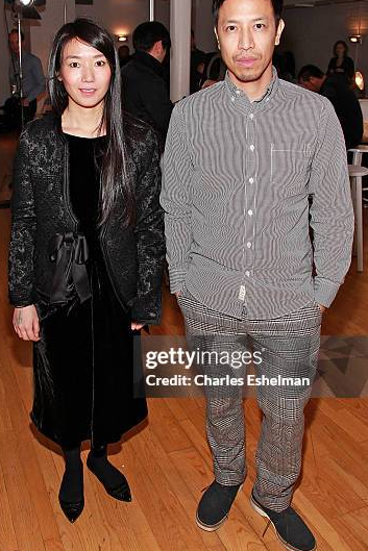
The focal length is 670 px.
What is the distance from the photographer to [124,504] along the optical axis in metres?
2.35

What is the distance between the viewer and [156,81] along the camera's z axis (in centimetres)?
391

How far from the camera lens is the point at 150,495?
240cm

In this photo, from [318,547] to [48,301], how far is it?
1144mm

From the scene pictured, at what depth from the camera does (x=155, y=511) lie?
2.31 metres

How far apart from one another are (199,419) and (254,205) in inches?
55.4

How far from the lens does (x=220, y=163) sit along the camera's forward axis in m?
1.78

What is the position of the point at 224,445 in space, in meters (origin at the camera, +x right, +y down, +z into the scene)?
(0.13, 0.53, 2.10)

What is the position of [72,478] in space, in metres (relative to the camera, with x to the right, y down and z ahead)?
(-0.37, 0.68, 2.27)

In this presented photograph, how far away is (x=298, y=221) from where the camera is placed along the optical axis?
181 centimetres

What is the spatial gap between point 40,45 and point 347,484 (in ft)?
19.4

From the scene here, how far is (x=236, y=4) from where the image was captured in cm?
165

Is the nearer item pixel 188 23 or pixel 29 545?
pixel 29 545

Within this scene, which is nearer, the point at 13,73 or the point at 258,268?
the point at 258,268

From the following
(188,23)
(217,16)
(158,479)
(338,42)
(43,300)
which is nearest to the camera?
(217,16)

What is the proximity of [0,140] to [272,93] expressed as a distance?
8403mm

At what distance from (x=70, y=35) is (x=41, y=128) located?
0.89 feet

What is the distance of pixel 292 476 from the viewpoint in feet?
6.68

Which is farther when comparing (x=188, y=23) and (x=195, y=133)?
(x=188, y=23)

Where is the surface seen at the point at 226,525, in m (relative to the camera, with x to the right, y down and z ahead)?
(0.14, 0.82, 2.24)

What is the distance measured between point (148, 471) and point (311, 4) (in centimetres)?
1365

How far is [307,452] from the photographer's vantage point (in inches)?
105

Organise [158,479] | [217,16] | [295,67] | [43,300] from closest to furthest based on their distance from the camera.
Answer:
[217,16], [43,300], [158,479], [295,67]
